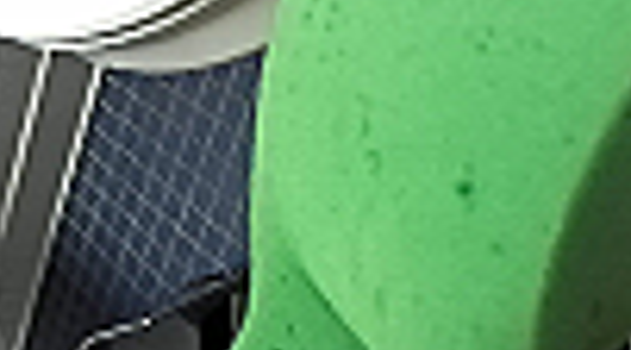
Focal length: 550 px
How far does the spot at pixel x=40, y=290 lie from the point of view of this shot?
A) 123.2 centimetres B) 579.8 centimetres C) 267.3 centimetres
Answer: A
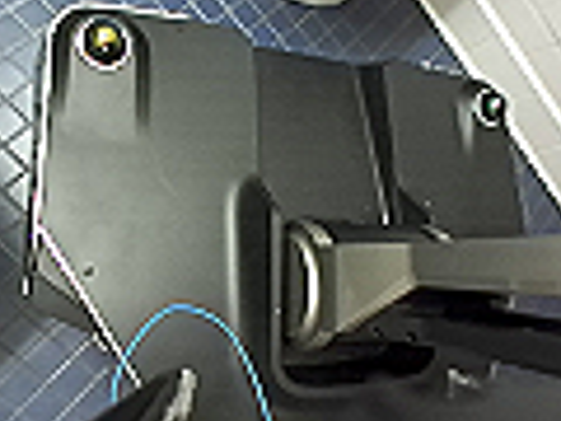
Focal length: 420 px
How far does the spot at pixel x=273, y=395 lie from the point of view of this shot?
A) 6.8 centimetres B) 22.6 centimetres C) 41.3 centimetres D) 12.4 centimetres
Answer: C
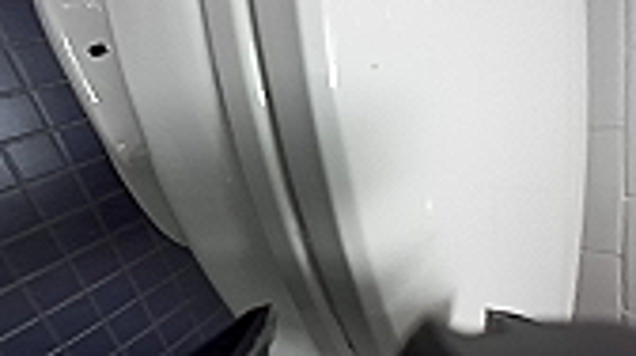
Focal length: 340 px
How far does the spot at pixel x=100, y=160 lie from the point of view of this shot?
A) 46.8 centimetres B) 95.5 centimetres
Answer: A
